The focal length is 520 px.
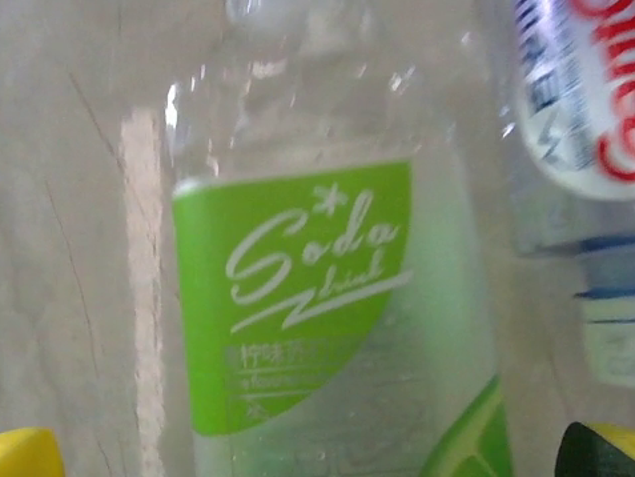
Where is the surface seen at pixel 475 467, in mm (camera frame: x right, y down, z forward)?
(24, 35, 79)

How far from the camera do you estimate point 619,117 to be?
3.59 inches

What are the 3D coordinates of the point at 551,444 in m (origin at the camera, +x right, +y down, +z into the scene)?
(0.059, 0.052, 0.130)

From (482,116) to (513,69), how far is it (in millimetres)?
32

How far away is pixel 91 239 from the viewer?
0.476 ft

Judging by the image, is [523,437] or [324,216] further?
[523,437]

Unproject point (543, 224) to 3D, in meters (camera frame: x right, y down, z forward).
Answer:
(0.046, -0.003, 0.107)

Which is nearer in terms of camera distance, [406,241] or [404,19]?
[406,241]

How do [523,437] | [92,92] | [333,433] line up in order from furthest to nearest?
[92,92]
[523,437]
[333,433]

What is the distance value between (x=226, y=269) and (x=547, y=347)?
3.59 inches

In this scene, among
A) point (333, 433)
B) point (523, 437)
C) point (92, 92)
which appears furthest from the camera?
point (92, 92)

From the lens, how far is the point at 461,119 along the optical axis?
0.468 ft

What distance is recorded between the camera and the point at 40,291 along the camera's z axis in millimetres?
144

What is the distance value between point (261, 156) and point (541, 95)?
0.055 meters

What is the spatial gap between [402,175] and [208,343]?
0.135ft

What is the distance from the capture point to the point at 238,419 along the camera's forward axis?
0.081 metres

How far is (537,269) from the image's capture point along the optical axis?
0.136m

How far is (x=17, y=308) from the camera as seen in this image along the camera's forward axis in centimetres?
14.4

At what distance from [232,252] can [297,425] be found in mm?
29

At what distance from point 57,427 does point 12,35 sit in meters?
0.116

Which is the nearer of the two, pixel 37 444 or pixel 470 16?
pixel 37 444

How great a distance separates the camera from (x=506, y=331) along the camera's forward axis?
0.134 m

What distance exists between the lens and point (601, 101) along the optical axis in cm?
9.3
